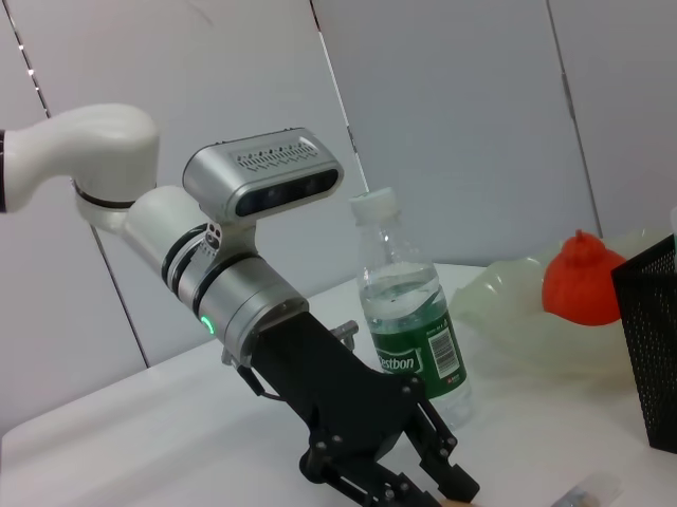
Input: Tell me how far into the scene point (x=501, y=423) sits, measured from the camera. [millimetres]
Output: 450mm
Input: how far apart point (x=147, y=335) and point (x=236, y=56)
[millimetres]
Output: 409mm
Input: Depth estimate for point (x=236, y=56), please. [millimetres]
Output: 908mm
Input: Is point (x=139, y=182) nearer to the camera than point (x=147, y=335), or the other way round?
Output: point (x=139, y=182)
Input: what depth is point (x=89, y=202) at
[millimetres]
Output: 487mm
